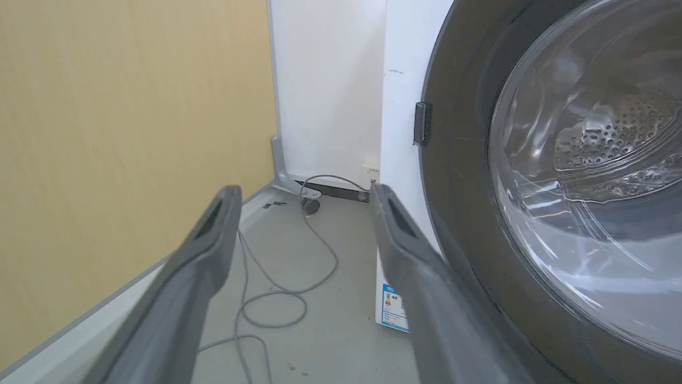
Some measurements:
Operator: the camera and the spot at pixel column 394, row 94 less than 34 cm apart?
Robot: No
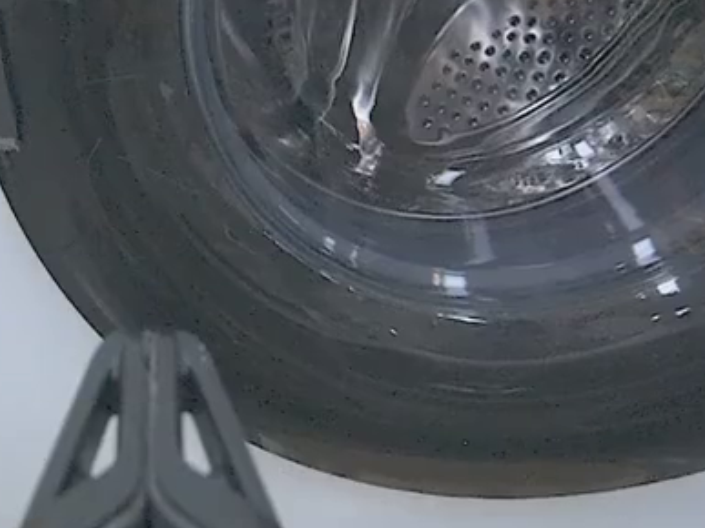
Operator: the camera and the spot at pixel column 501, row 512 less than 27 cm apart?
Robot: No
